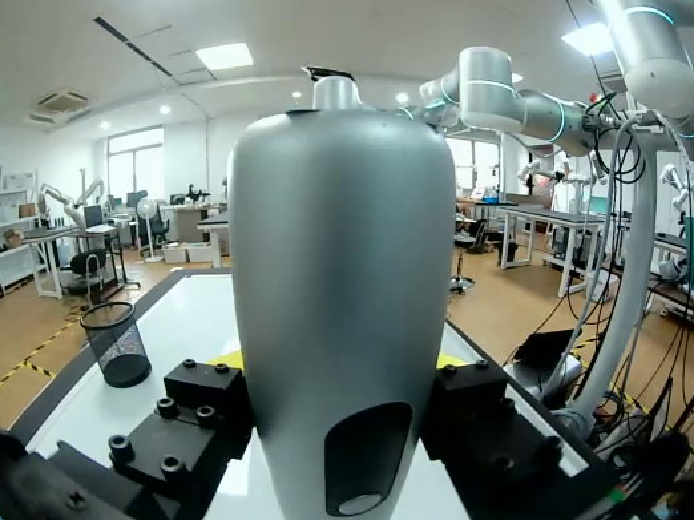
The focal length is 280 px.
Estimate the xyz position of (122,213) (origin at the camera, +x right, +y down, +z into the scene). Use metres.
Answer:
(-4.403, -0.849, 4.184)

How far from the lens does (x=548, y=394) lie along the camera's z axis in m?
0.611

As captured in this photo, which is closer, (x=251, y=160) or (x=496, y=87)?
(x=251, y=160)

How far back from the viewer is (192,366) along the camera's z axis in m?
0.080

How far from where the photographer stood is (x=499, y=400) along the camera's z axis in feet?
0.234

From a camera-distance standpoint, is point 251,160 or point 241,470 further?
point 241,470

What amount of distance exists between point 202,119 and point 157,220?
2.231 metres

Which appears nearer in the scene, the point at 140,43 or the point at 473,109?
the point at 473,109

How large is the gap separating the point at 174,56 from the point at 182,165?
9.253ft

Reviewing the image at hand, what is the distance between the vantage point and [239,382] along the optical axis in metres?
0.082

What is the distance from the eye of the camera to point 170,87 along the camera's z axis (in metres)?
2.890

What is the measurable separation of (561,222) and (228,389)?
9.699 feet

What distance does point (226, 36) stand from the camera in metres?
1.990

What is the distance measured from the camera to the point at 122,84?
2.288 meters

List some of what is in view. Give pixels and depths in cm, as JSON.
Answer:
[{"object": "probe", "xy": [341, 334], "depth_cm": 6.1}]

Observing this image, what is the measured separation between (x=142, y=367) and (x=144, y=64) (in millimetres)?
3619

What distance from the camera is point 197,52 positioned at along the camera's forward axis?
2137 mm

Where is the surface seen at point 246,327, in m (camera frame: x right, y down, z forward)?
(-0.026, 0.018, 0.069)
